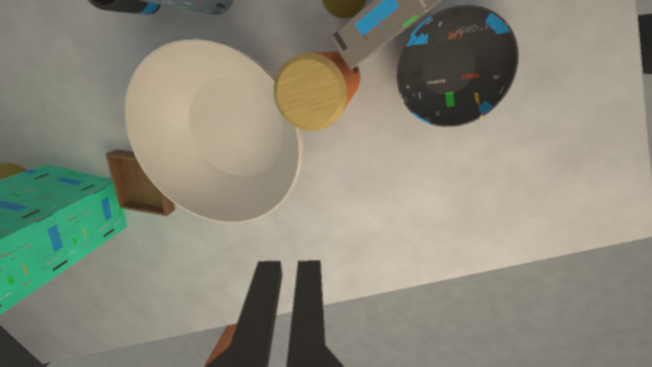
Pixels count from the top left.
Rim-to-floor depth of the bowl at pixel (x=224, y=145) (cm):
5.7
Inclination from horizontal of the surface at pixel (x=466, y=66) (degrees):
0
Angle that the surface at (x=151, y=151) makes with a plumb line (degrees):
18
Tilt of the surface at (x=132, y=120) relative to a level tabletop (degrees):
83
